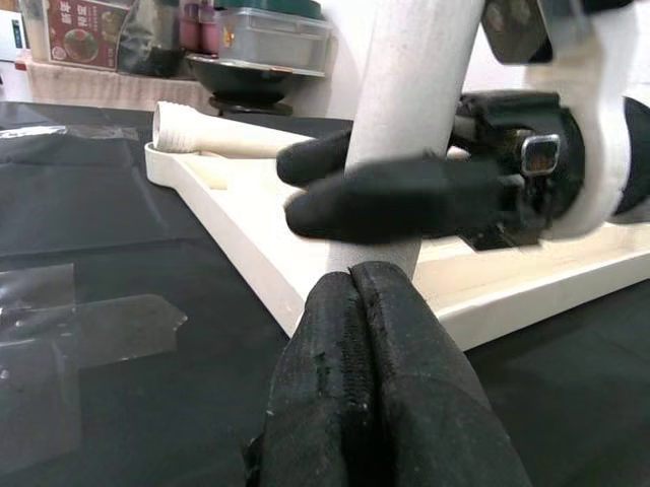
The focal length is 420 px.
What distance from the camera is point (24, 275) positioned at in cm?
26.3

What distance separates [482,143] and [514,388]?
0.164 meters

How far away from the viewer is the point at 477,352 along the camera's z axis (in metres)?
0.267

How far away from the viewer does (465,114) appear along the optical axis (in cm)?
14.8

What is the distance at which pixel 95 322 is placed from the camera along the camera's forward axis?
0.235m

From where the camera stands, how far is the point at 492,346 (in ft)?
0.897

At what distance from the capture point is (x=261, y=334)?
0.810ft

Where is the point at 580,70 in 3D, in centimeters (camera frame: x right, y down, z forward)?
(8.2, -5.8, 13.4)

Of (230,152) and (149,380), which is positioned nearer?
(149,380)

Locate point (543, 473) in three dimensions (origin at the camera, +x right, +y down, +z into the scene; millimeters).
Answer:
(101, 106, 194)

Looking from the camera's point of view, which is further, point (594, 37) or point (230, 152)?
point (230, 152)

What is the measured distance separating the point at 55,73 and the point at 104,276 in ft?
3.621

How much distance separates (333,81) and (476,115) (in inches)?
44.93

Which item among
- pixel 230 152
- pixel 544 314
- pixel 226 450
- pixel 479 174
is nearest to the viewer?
pixel 479 174

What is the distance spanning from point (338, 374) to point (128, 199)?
1.263 feet

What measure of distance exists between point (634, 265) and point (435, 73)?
33.8 cm

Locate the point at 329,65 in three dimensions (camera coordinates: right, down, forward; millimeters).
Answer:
(1, -532, 1193)

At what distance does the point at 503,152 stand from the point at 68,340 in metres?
0.229

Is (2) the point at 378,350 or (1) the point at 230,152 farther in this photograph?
(1) the point at 230,152

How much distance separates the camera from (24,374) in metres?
0.196

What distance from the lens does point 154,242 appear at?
0.325m

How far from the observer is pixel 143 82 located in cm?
120.8

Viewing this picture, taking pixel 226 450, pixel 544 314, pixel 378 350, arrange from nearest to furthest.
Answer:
pixel 378 350
pixel 226 450
pixel 544 314
